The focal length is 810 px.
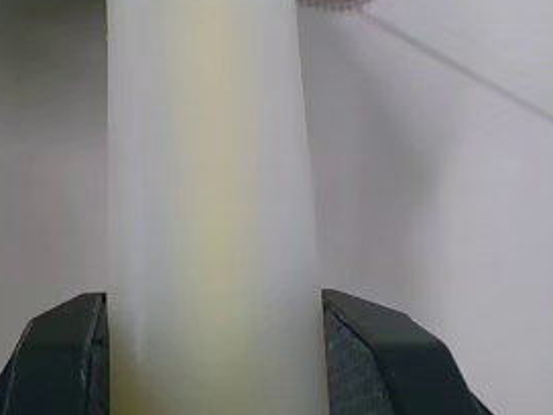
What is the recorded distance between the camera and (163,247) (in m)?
0.089

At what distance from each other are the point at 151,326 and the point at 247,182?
20 millimetres

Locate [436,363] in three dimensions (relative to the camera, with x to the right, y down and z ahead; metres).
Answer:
(0.014, 0.014, 0.077)

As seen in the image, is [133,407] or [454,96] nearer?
[133,407]

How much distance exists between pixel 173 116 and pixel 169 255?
0.017 metres

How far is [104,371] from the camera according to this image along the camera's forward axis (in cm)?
8.1

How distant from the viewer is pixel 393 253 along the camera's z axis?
22.2cm

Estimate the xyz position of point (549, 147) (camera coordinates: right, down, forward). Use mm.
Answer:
(82, -18, 264)

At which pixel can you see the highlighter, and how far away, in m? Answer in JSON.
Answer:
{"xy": [206, 182], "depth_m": 0.092}

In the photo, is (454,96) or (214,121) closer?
(214,121)

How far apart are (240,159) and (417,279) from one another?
0.133m

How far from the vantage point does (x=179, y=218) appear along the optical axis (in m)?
0.090

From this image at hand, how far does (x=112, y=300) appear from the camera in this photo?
0.285ft

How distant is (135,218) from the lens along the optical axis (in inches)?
3.54

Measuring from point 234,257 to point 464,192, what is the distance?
0.165 metres

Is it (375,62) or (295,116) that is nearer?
(295,116)

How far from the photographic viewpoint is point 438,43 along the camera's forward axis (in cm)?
28.0

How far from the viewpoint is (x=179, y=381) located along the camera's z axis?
8.3 centimetres
